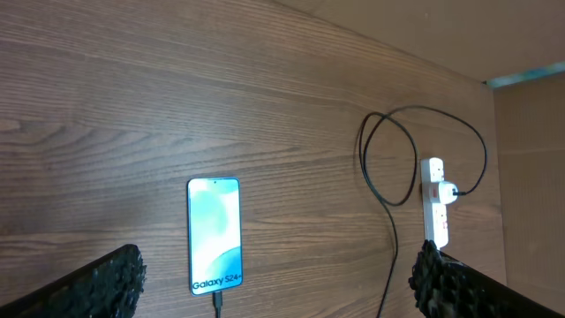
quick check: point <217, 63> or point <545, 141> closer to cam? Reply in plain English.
Out of point <217, 63> and point <545, 141>, closest to the camera is point <217, 63>.
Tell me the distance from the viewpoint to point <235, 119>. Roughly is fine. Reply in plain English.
The camera sees point <235, 119> at a depth of 447 mm.
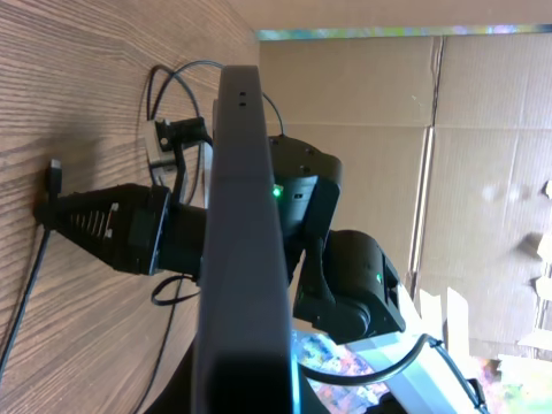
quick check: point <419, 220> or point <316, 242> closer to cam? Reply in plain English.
Out of point <419, 220> and point <316, 242>, closest to the camera is point <316, 242>.
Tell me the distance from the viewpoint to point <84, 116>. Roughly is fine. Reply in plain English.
The camera sees point <84, 116> at a depth of 337 mm.
